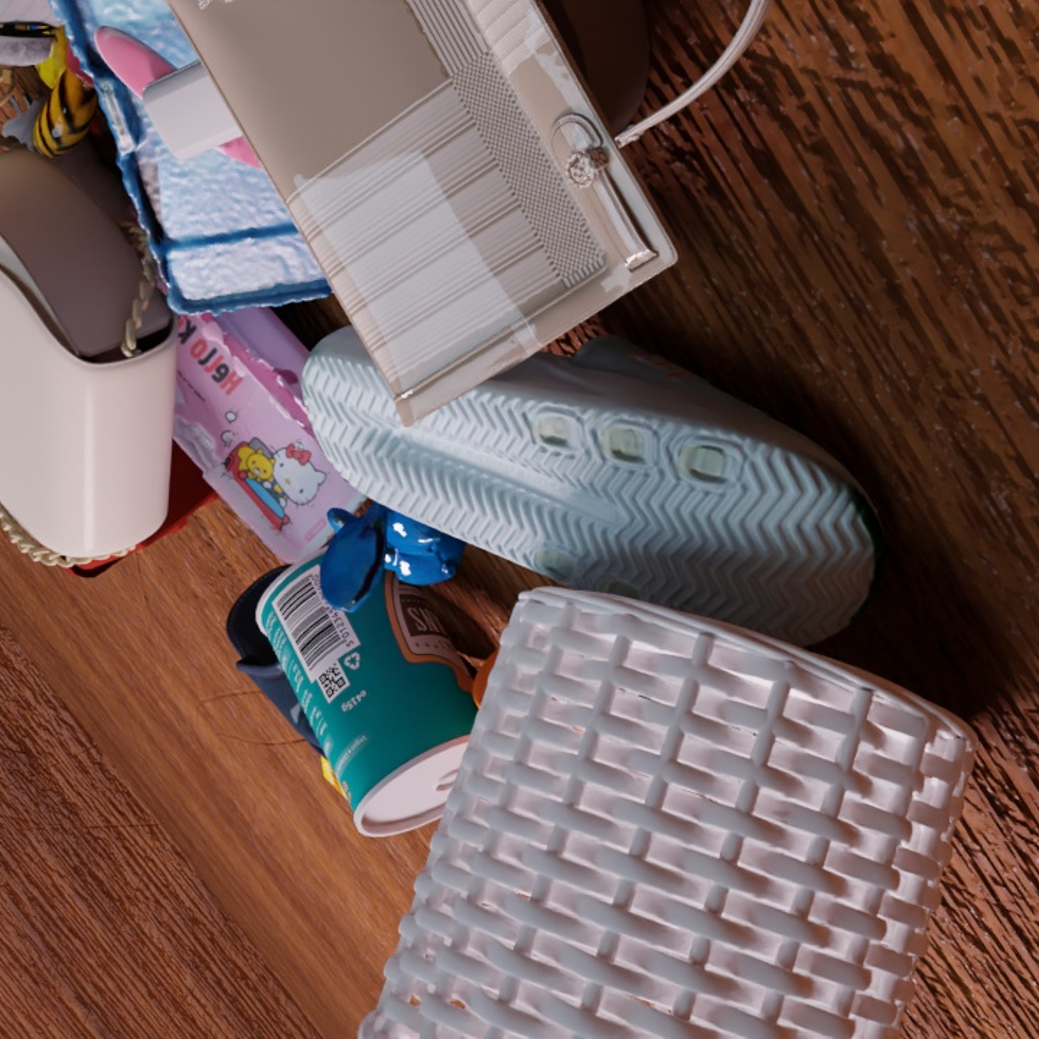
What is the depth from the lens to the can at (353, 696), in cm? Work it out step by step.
Opposite edges: (299, 565), (435, 820)
Actual size across the line of sight ≈ 17.0 cm
Size in pixels = √((435 − 299)² + (820 − 565)²) = 289 px
Focal length ≈ 1320 px
Depth = focal length × actual size ÷ size in pixels = 1320 × 17.0 ÷ 289 = 77.6 cm
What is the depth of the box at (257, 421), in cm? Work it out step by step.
Opposite edges: (205, 313), (303, 562)
Actual size across the line of sight ≈ 15.2 cm
Size in pixels = √((303 − 205)² + (562 − 313)²) = 268 px
Depth = focal length × actual size ÷ size in pixels = 1320 × 15.2 ÷ 268 = 74.9 cm
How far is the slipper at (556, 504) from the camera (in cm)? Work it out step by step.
Opposite edges: (314, 346), (872, 585)
Actual size across the line of sight ≈ 24.3 cm
Size in pixels = √((872 − 314)² + (585 − 346)²) = 607 px
Depth = focal length × actual size ÷ size in pixels = 1320 × 24.3 ÷ 607 = 52.8 cm
